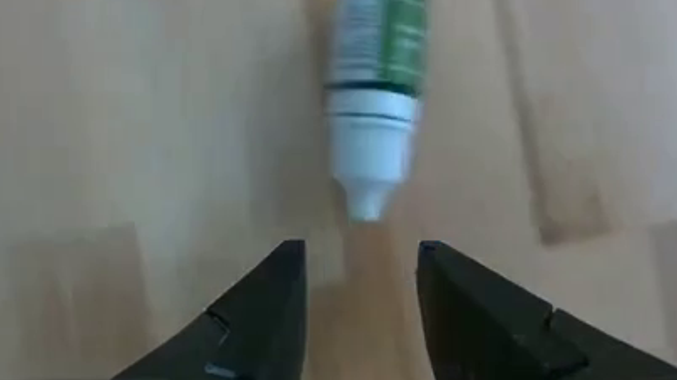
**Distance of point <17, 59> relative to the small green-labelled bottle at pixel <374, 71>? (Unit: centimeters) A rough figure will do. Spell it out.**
Eight centimetres

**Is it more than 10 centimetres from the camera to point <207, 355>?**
No

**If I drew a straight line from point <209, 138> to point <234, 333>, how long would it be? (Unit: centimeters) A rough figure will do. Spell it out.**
Six centimetres

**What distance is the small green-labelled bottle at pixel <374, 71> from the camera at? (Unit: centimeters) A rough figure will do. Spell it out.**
Ten centimetres

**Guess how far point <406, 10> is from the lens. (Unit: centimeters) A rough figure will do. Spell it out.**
Ten centimetres

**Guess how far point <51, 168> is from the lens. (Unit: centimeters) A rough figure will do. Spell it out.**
Twelve centimetres

